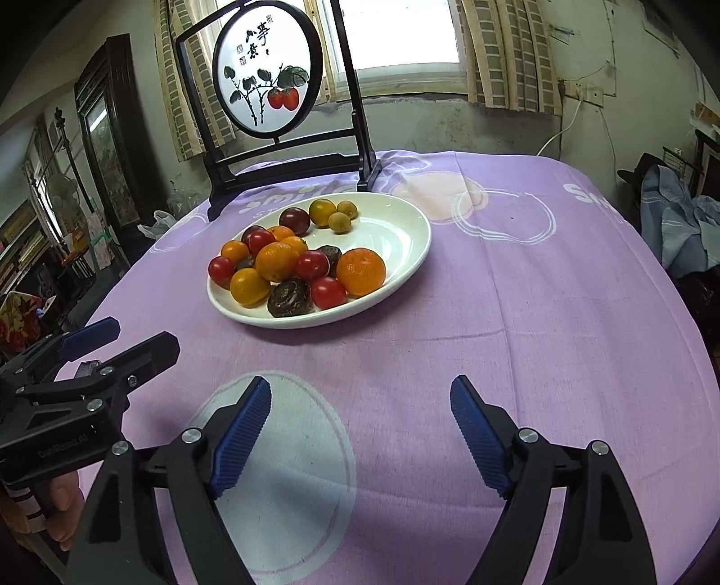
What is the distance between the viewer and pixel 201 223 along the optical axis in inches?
19.92

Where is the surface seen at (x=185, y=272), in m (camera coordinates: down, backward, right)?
(-0.053, -0.365, -0.274)

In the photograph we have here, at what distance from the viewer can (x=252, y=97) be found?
390 millimetres

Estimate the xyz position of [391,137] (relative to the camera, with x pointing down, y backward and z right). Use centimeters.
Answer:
(-66.1, -93.9, 11.8)

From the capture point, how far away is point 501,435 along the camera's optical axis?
0.07 metres

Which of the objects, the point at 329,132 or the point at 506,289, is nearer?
the point at 506,289

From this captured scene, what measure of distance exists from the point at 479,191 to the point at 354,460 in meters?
0.39

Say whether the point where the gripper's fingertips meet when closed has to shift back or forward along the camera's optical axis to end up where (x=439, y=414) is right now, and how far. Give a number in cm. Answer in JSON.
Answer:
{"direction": "forward", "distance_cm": 4.2}

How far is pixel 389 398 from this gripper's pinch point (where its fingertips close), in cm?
6.6

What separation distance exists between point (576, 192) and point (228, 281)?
0.53 m

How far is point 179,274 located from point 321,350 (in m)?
0.30

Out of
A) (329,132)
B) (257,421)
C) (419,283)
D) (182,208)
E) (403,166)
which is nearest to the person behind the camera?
(257,421)

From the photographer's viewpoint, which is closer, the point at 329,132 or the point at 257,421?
the point at 257,421

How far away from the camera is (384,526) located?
12.4cm

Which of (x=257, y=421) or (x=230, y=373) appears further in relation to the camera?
(x=230, y=373)

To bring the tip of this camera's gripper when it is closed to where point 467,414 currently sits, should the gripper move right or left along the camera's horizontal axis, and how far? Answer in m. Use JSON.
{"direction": "right", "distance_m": 0.040}

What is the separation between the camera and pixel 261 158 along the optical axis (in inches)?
42.59

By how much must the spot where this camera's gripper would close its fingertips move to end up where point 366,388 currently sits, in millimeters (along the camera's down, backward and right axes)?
(23, -66, 2)

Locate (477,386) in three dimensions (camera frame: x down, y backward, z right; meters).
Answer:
(0.057, -0.179, 0.082)

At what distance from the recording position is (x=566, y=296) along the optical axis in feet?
0.69

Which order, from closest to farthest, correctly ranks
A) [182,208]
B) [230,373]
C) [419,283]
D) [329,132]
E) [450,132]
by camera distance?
[230,373]
[419,283]
[329,132]
[450,132]
[182,208]

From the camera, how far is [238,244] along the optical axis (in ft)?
0.99

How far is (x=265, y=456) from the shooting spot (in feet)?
0.55

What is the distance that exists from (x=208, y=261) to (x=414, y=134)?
91.6 cm

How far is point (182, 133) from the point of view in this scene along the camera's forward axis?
0.81 metres

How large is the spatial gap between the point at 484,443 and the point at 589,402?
142 millimetres

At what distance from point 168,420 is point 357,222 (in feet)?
1.04
